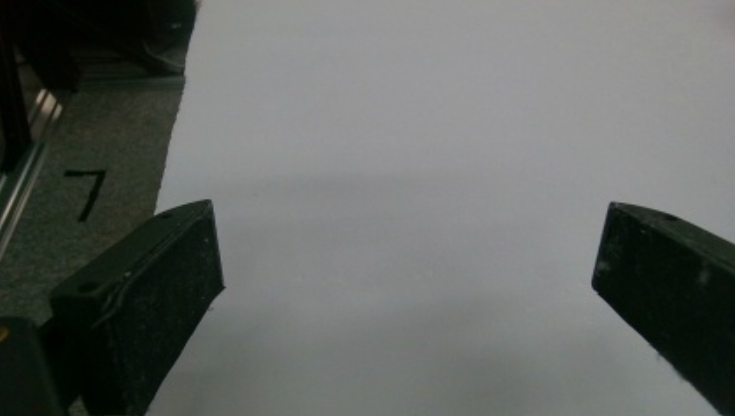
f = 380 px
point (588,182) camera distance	7 inches
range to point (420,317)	5 inches
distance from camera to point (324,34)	9 inches
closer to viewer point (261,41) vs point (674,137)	Point (674,137)
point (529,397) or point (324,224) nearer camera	Point (529,397)
